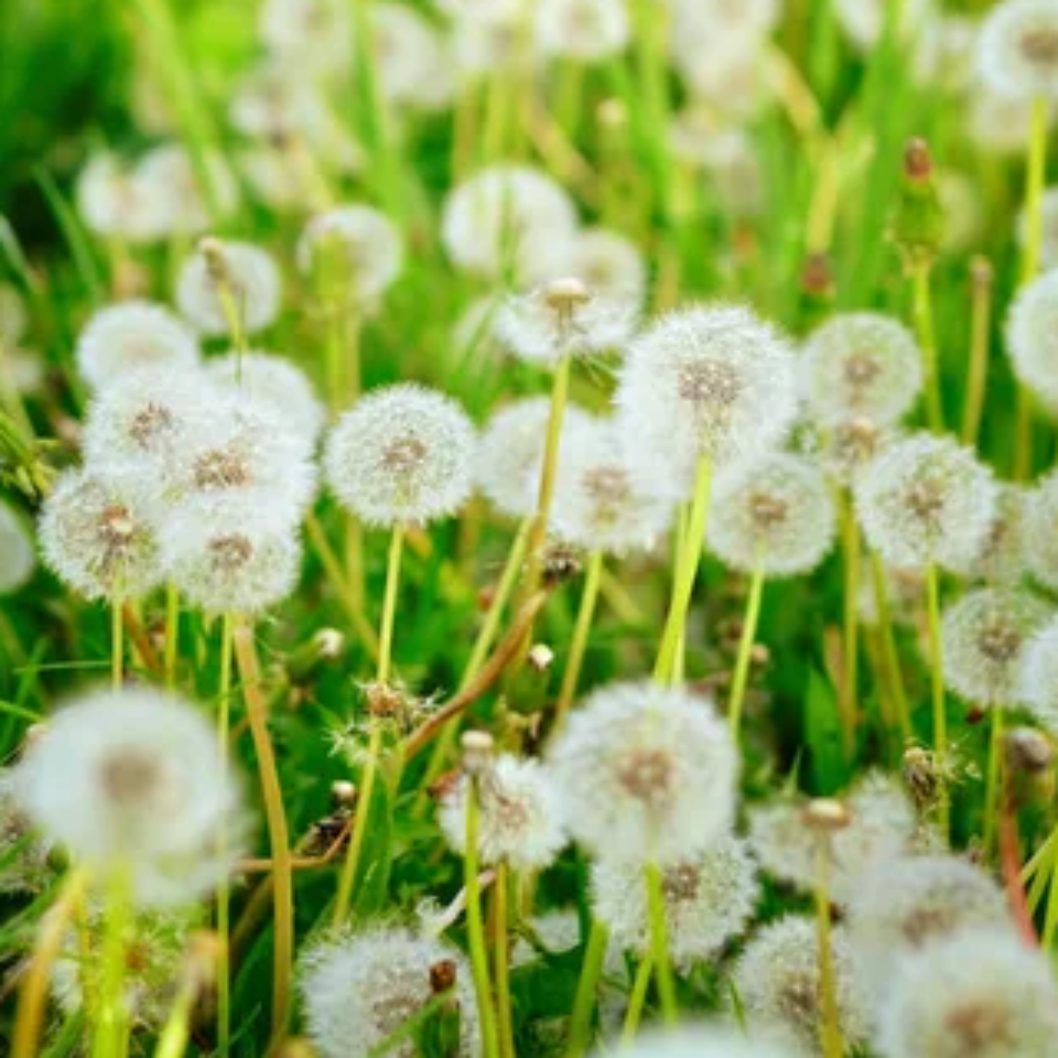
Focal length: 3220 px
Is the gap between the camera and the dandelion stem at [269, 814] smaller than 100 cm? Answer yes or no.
Yes.

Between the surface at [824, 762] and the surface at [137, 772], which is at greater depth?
Between the surface at [824, 762] and the surface at [137, 772], the object deeper in the scene is the surface at [824, 762].

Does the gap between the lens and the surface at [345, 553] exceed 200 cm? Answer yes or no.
No.

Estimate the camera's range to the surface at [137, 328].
The depth of the surface at [137, 328] is 90.5 cm.

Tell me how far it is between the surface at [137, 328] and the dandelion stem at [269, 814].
The surface at [137, 328] and the dandelion stem at [269, 814] sit about 18.8 cm from each other.

